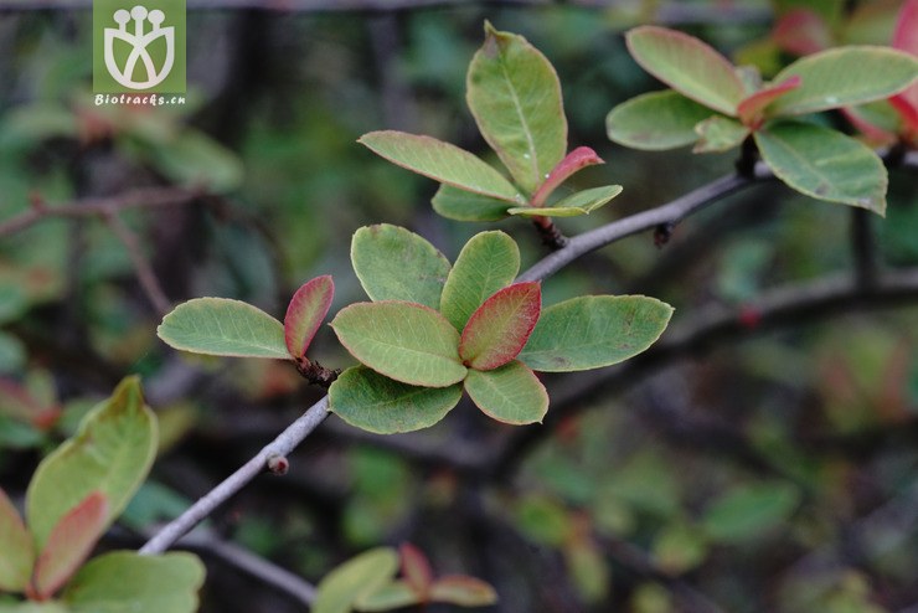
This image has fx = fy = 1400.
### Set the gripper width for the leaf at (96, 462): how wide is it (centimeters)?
I'd estimate 1.7 centimeters.

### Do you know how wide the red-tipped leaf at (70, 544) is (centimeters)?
Probably around 0.9 centimeters.

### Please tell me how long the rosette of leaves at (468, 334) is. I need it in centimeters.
6.8 centimeters or so.

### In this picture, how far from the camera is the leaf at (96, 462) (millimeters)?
Depth: 284 millimeters.

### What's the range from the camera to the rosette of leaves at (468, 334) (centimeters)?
Around 29.3 centimeters.

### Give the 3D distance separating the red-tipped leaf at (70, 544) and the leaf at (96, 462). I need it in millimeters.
Somewhere around 19 millimeters.

